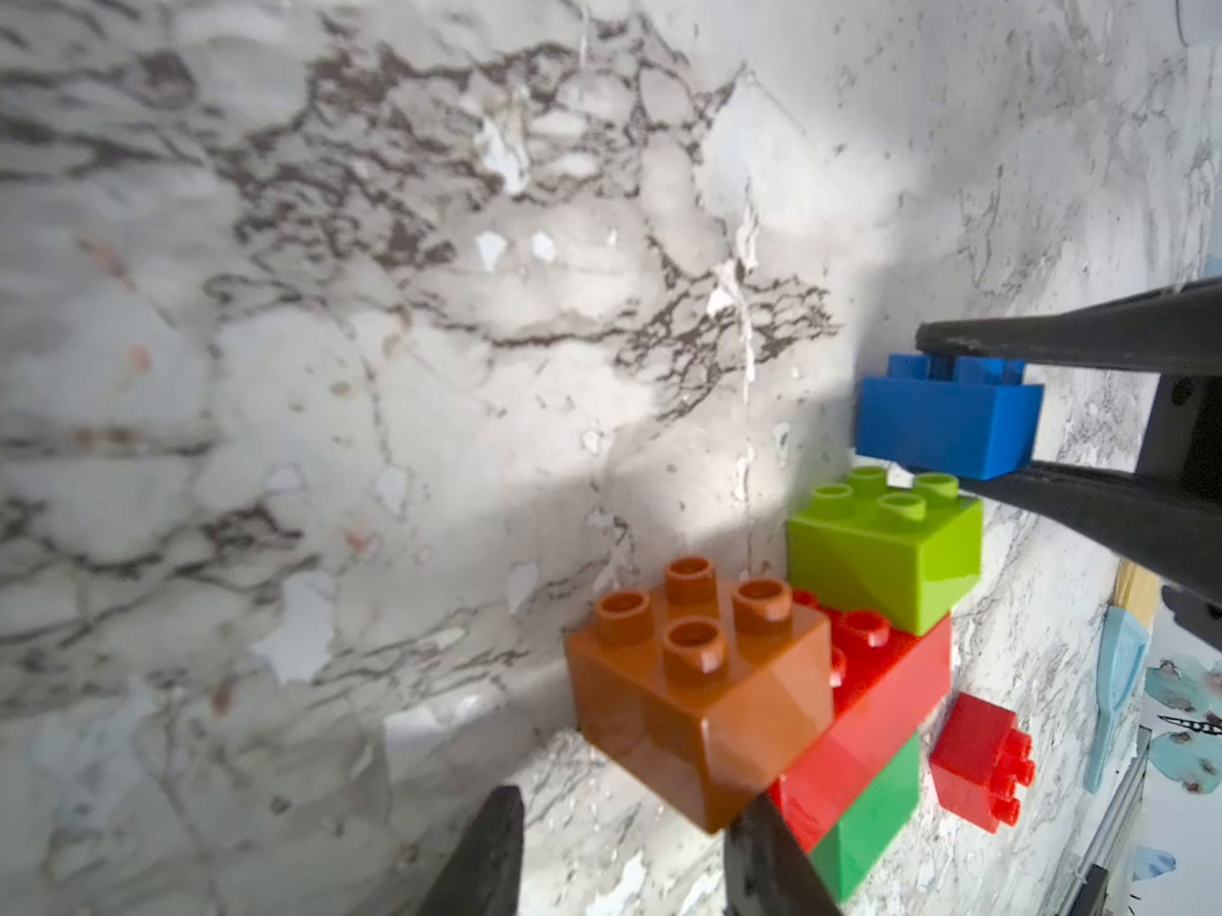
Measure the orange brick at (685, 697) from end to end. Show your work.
Actual size ~ 3.6 cm
Edge pixels: (629, 770), (779, 579)
Size in the image = sqrt((779 - 629)**2 + (770 - 579)**2) = 243 px
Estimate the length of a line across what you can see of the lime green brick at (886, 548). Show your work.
Actual size ~ 4.1 cm
Edge pixels: (788, 536), (981, 561)
Size in the image = sqrt((981 - 788)**2 + (561 - 536)**2) = 195 px
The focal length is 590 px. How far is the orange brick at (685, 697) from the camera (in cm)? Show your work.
Distance = focal length * actual size / size in the image = 590 * 3.6 / 243 = 8.7 cm
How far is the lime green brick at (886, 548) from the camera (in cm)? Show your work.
Distance = focal length * actual size / size in the image = 590 * 4.1 / 195 = 12.4 cm
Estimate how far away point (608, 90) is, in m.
0.096
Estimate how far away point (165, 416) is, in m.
0.065
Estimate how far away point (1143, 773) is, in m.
0.637
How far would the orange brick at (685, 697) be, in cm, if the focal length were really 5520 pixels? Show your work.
Distance = focal length * actual size / size in the image = 5520 * 3.6 / 243 = 81.8 cm
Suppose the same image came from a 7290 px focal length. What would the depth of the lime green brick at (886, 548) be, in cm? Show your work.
Distance = focal length * actual size / size in the image = 7290 * 4.1 / 195 = 153.3 cm
